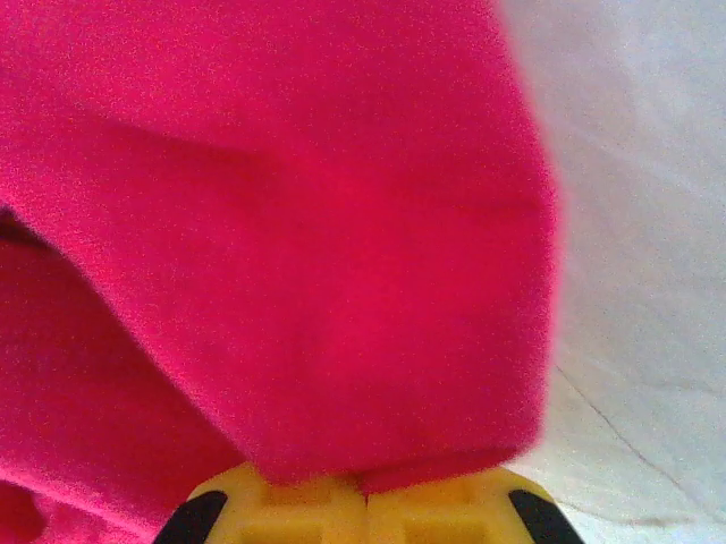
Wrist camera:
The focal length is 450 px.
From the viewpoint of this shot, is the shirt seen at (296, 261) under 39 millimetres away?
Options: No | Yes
No
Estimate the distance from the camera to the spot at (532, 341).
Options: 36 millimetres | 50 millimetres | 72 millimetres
72 millimetres
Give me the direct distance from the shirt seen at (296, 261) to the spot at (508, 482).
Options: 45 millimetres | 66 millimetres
45 millimetres
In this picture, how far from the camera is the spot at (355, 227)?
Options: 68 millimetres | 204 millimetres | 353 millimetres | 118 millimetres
68 millimetres
